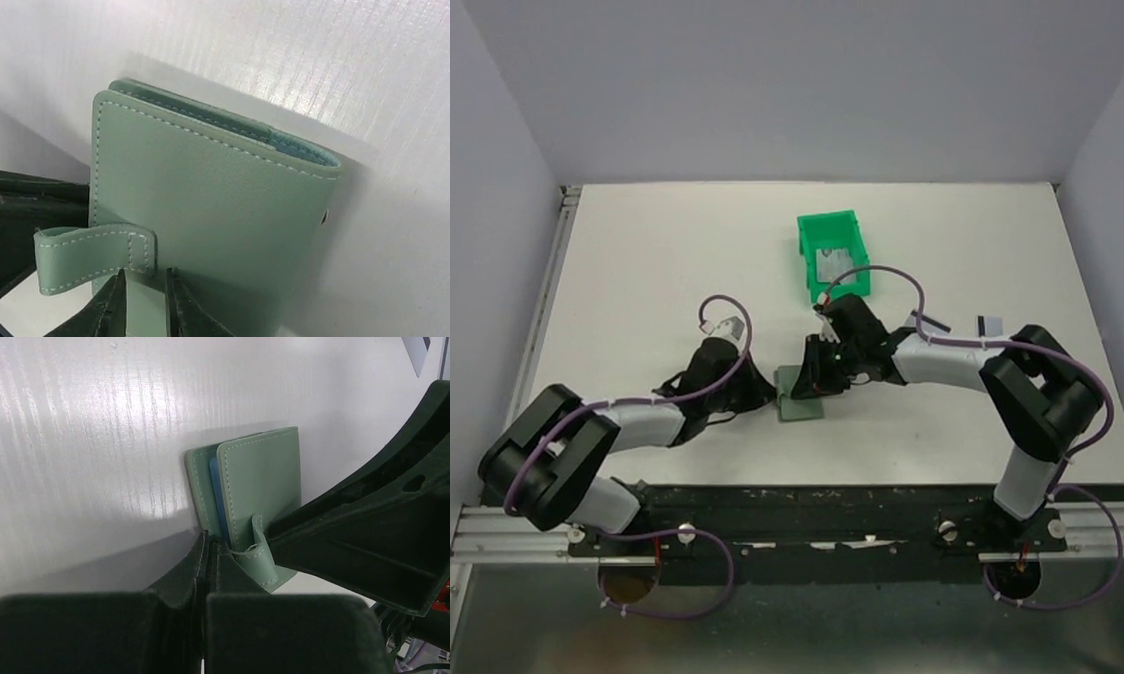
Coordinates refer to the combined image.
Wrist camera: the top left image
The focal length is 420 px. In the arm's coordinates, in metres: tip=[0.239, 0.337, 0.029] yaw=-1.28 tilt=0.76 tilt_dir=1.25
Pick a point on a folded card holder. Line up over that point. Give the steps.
Folded card holder: at (203, 205)
Where the gripper would land: (151, 280)
Error right in the picture ≈ 0.021 m
Error up in the picture ≈ 0.034 m
Picture right, in the arm's axes = (cos(yaw), sin(yaw)) = (cos(-1.28), sin(-1.28)) = (0.287, -0.958)
Picture up, in the arm's axes = (-sin(yaw), cos(yaw)) = (0.958, 0.287)
Move = error right × picture right + error up × picture up = 0.021 × (0.287, -0.958) + 0.034 × (0.958, 0.287) = (0.039, -0.010) m
Target = tip + move = (0.239, 0.337) + (0.039, -0.010) = (0.278, 0.327) m
Distance to move = √(0.039² + (-0.010)²) = 0.040 m
Already lined up (within 0.02 m)? 0.040 ≥ 0.02, so no
